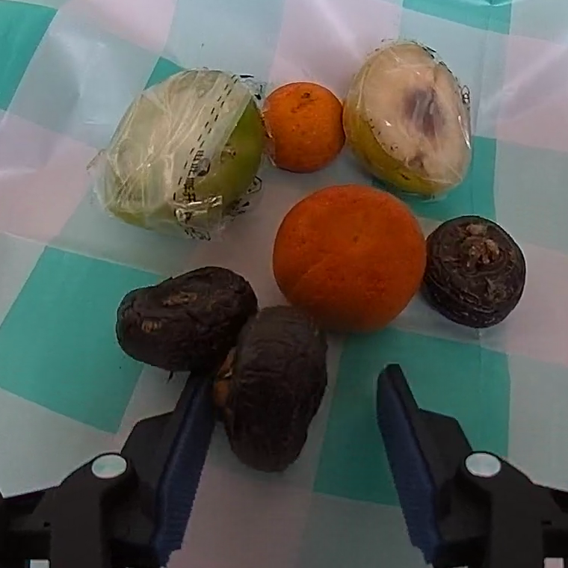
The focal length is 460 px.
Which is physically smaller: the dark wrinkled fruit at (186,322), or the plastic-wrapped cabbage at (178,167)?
dark wrinkled fruit
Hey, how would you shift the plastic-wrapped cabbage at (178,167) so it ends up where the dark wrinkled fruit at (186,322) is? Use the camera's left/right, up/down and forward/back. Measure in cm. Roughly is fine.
1 right, 4 down, 2 back
